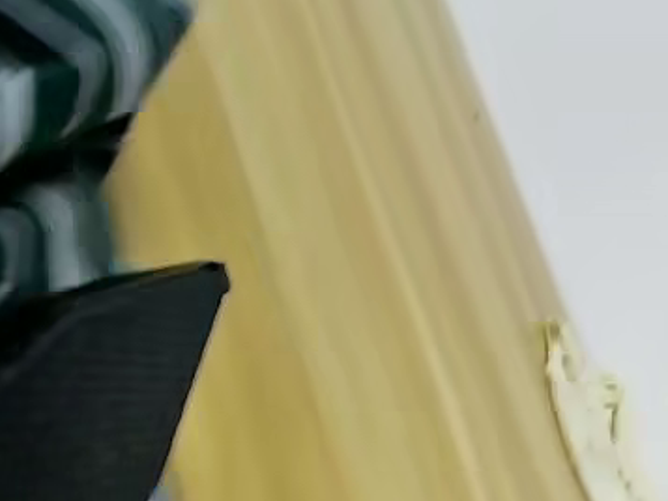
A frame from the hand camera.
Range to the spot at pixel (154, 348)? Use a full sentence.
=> The distance between the lens and the spot at pixel (154, 348) is 8.1 cm.
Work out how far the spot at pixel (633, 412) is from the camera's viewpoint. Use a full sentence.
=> Seen from the camera, the spot at pixel (633, 412) lies at a depth of 61.8 cm.
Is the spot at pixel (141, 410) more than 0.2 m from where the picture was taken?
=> No
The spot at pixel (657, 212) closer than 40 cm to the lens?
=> No
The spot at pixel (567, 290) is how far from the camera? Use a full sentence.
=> The distance between the lens and the spot at pixel (567, 290) is 67.7 cm.
